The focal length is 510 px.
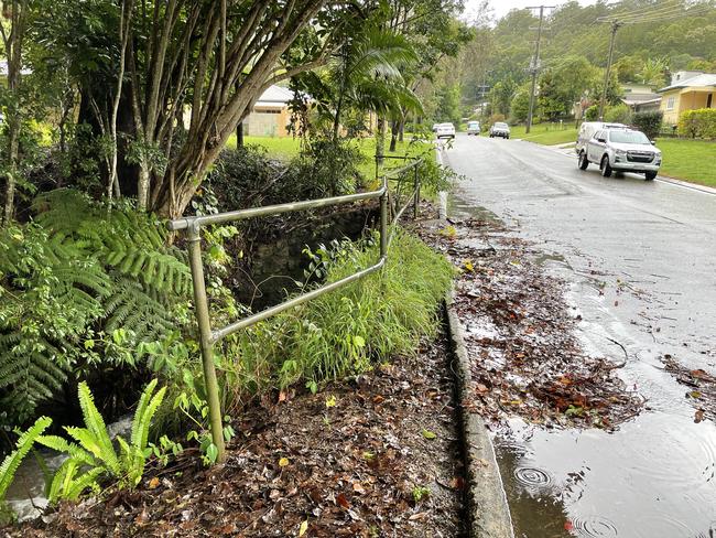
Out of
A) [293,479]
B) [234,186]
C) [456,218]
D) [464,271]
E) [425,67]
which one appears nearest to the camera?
[293,479]

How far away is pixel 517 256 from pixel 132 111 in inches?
198

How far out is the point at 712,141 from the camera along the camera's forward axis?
28.6 metres

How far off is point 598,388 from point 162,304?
301 cm

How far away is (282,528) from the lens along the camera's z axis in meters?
2.15

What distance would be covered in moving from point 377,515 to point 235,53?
3692 millimetres

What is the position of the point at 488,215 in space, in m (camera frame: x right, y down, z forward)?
(2.59, -1.06, 10.15)

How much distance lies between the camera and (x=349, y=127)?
875 centimetres

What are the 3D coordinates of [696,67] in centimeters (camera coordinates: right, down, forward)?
(4310, -2558, 6506)

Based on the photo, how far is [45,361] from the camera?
2.74 m

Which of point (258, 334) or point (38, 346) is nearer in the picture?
point (38, 346)

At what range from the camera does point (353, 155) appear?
8.29 m

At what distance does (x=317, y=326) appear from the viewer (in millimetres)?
3650

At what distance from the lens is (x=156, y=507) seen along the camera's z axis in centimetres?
233

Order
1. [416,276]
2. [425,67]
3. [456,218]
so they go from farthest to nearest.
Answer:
[425,67], [456,218], [416,276]

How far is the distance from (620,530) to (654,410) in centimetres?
126

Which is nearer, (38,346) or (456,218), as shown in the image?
(38,346)

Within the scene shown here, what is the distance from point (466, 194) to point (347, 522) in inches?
460

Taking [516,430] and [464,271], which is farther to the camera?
[464,271]

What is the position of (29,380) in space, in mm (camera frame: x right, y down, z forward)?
(-1729, 588, 2689)

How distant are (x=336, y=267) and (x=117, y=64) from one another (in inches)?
91.0

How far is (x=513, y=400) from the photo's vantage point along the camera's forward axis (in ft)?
10.9

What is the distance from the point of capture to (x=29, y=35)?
3414 mm
